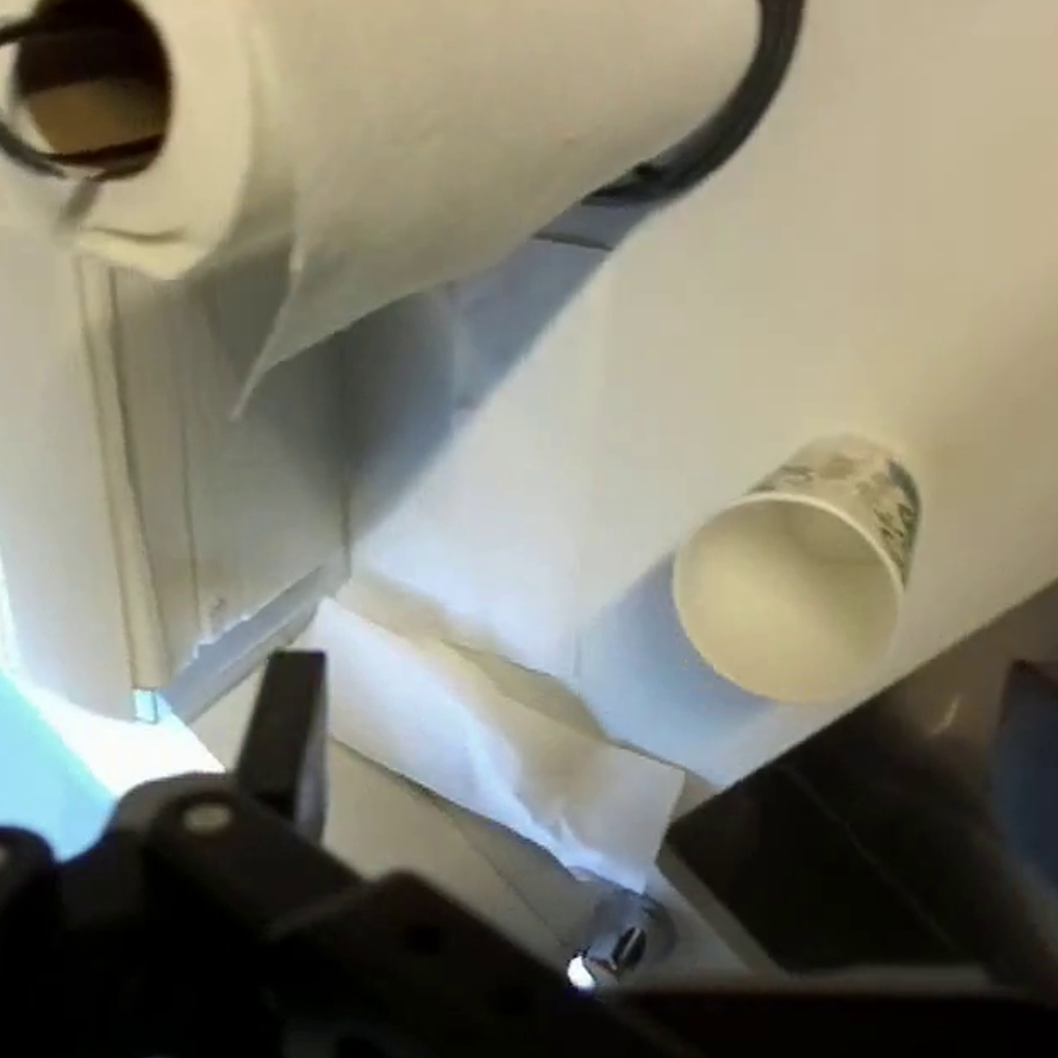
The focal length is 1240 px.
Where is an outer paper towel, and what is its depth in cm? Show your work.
Position in the image: (585, 796)
Edges: (330, 661), (661, 839)
Size in the image = √((661 - 330)² + (839 - 661)²) = 376 px
True size ≈ 21.3 cm
Distance from the camera = focal length · true size / size in the image = 1240 · 21.3 / 376 = 70.2 cm
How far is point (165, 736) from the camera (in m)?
0.715
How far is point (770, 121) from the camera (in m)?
0.517
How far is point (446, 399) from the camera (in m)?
0.650
